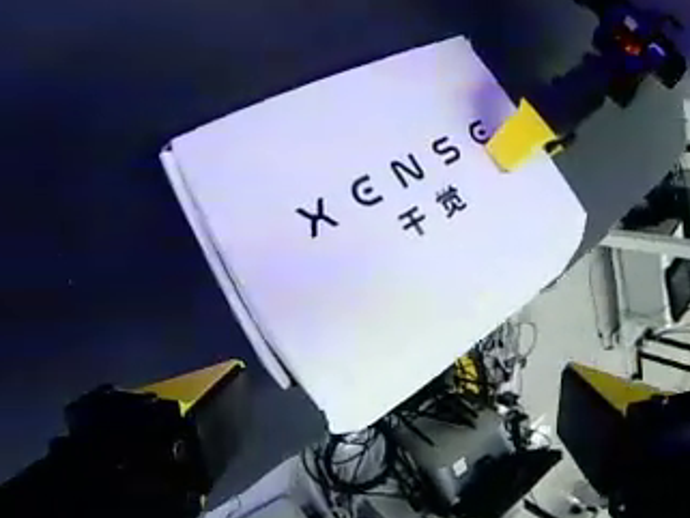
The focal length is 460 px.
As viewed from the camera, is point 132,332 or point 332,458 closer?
point 132,332

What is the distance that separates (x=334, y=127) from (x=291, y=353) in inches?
4.31

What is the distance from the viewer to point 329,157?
212 mm

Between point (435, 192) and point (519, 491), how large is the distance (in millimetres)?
929

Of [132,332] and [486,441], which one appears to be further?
[486,441]

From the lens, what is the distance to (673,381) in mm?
2414

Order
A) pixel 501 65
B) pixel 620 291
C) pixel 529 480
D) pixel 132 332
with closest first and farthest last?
pixel 132 332
pixel 501 65
pixel 529 480
pixel 620 291

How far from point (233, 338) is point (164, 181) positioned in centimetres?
10.0

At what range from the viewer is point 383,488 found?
1145 millimetres

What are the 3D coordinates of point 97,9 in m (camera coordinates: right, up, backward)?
(-0.142, 0.130, -0.196)

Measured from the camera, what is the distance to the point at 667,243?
4.198ft

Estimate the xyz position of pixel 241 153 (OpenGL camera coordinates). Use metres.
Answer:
(-0.048, 0.048, -0.202)

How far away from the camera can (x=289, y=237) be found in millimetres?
198

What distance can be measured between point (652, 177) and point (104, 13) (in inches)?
23.29

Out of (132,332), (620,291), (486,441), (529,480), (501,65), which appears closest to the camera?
(132,332)

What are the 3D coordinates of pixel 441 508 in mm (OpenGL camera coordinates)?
(242, -700, -1104)

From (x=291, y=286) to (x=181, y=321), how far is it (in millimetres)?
97

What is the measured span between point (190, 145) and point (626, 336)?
2174 mm

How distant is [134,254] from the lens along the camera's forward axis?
0.767 ft

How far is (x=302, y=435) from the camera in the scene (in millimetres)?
302

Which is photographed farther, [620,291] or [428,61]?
[620,291]

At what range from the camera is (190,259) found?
0.25 m

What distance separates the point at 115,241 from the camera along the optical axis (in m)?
0.23
